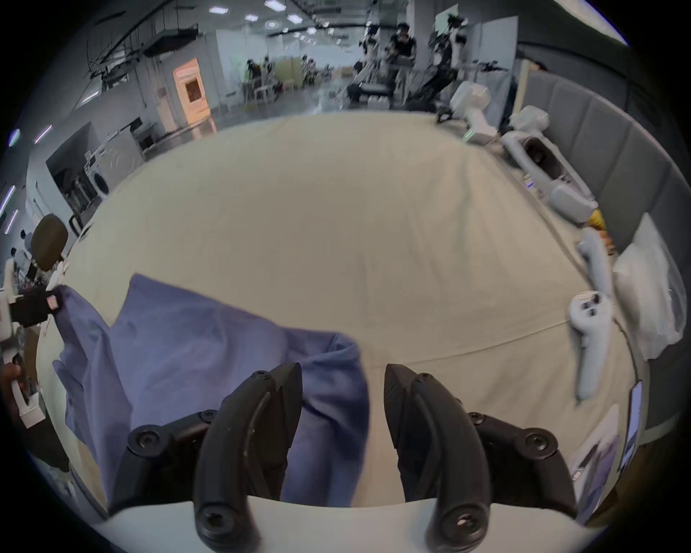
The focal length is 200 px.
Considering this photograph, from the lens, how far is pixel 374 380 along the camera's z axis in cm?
13.1

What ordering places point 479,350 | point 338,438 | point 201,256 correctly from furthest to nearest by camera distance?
point 201,256 > point 479,350 > point 338,438

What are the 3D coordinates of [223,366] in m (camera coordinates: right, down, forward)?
(-0.097, 0.071, 0.134)

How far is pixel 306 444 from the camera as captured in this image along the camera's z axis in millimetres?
106

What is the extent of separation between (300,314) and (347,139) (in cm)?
38.0

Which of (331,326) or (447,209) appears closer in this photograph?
(331,326)

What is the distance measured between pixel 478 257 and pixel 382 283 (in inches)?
4.44

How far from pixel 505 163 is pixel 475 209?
29.2 cm

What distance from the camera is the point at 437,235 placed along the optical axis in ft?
0.670

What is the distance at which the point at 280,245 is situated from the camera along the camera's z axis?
0.202 m

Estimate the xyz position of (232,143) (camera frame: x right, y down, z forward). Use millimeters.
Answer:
(-313, -367, 429)

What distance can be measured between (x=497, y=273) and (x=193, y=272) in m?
0.328

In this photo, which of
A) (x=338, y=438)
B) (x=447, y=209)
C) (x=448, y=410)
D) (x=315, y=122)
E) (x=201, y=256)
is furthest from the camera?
(x=315, y=122)

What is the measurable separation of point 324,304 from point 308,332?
27mm

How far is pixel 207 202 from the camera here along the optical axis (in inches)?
10.35

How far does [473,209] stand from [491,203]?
5.1 cm

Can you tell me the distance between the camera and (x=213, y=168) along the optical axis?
34.0 centimetres

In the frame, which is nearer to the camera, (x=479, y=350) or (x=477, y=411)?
(x=477, y=411)

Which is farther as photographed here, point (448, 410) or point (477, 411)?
point (477, 411)

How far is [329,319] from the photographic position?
158 millimetres

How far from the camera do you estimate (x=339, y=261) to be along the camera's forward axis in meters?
0.188

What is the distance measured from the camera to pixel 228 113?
335.4 centimetres

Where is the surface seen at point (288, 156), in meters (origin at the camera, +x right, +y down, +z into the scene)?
(-0.107, -0.223, 0.329)
